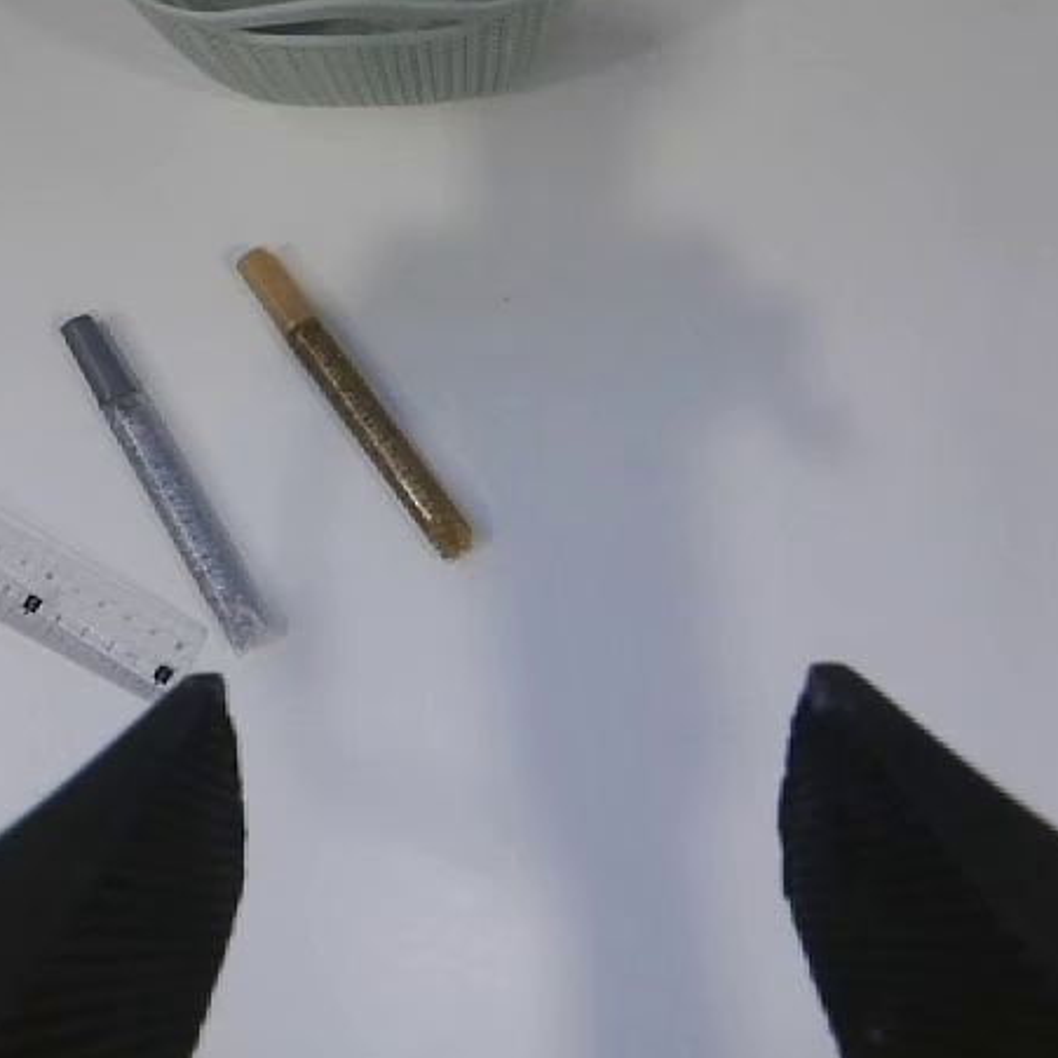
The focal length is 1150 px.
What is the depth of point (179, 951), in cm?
10.0
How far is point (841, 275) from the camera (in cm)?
41.5
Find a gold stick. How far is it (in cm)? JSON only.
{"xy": [355, 404], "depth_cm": 39.7}
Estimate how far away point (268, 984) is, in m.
0.384
